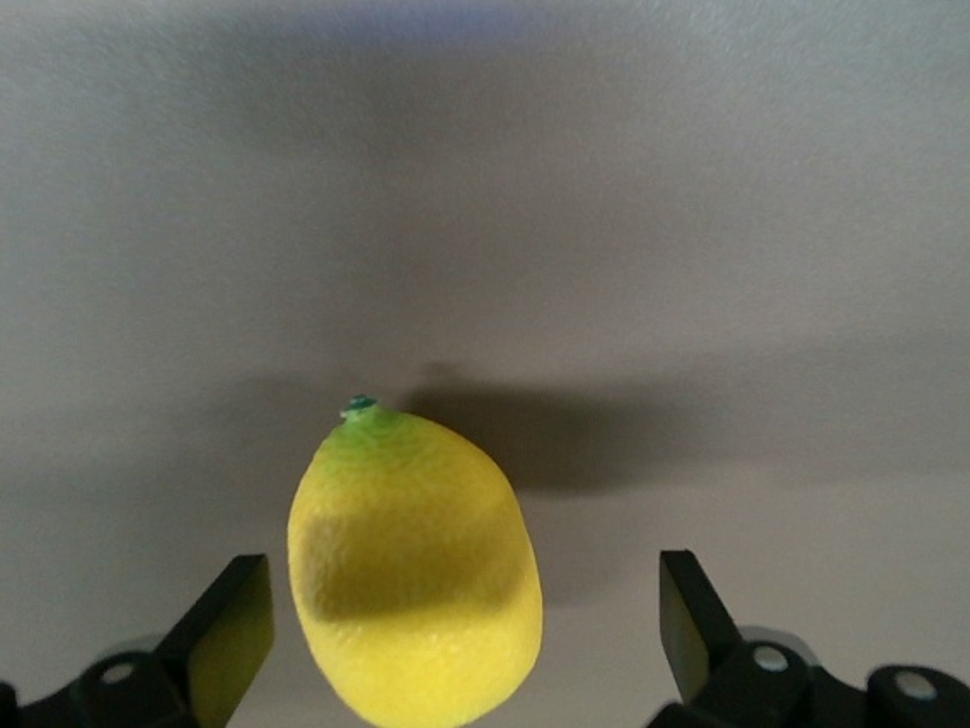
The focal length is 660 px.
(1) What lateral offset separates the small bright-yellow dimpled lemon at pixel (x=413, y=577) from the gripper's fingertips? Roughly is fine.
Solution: left 1 centimeter
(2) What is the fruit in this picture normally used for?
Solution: It is normally used to add sour juice or zest to food and drinks, though one like this could also be a decorative imitation.
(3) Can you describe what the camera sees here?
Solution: A yellow lemon with a green tip rests on a plain greyish surface. Two black gripper fingers reach in from the lower left and lower right, on either side of it. Soft shadows fall across the surface and over part of the fruit.
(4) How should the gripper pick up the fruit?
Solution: Close gently around its sides.
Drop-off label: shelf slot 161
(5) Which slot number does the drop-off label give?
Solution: Slot 161
